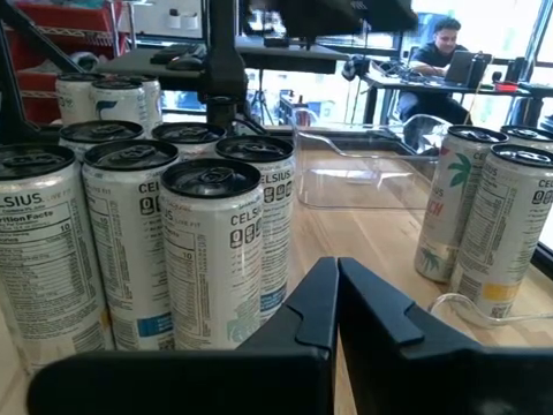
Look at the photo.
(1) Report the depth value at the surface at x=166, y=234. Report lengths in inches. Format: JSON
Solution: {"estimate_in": 8.3}
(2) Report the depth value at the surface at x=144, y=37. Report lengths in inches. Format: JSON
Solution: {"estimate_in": 119.5}
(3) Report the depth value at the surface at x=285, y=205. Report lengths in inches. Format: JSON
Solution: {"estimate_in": 10.2}
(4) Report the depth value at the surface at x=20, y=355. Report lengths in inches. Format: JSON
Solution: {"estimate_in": 9.9}
